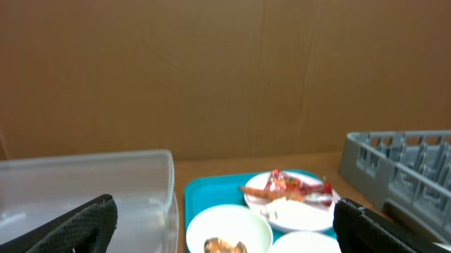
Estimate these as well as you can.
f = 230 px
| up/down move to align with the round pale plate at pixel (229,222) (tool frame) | down: 9 inches |
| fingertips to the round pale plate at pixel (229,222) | 12 inches |
